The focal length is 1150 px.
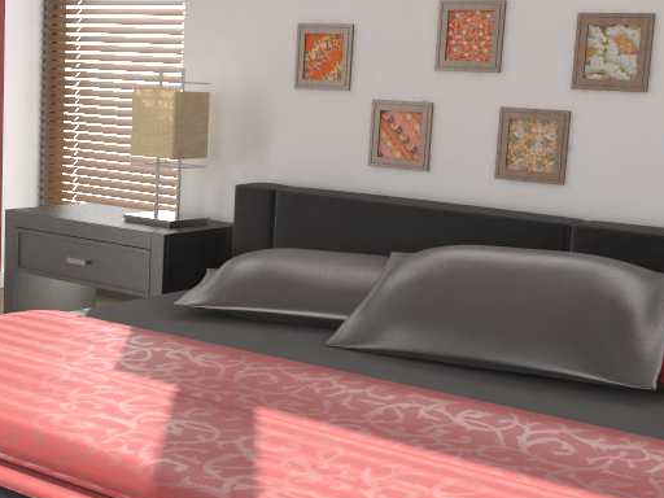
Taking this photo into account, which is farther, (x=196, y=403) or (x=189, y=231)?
(x=189, y=231)

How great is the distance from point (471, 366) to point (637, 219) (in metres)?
0.90

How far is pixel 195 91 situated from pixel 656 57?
1.52m

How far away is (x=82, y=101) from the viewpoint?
14.8 feet

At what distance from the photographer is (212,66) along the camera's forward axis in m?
3.80

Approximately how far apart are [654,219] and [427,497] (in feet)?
5.71

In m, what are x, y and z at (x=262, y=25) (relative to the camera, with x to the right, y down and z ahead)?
(-0.22, -0.71, 3.68)

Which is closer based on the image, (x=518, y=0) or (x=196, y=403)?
(x=196, y=403)

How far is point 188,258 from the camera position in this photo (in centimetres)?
351

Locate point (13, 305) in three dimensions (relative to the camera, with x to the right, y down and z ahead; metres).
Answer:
(-1.07, 0.19, 3.78)

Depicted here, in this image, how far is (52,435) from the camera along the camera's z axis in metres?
1.67

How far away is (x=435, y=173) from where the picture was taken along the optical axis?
3400mm

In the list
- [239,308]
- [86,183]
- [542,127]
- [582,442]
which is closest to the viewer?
[582,442]

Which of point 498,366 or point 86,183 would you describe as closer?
point 498,366

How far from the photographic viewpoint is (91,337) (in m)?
2.39

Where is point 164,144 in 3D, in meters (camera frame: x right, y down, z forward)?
(-0.52, -0.33, 3.55)

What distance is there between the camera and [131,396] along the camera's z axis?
1.90 meters

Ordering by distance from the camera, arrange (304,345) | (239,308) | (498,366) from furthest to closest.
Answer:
(239,308)
(304,345)
(498,366)

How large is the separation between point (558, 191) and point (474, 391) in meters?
1.07

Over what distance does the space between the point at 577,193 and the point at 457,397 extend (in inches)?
49.6

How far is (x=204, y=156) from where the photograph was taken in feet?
12.0

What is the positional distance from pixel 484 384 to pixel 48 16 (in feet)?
9.69

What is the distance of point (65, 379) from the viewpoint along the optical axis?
6.48 ft
